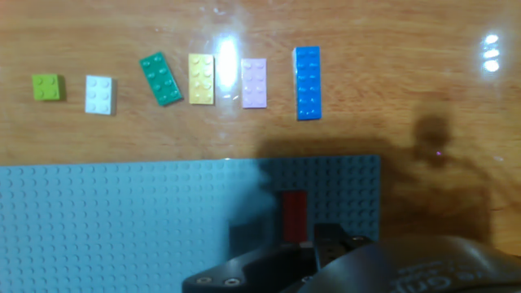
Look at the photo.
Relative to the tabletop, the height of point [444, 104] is 0 centimeters.
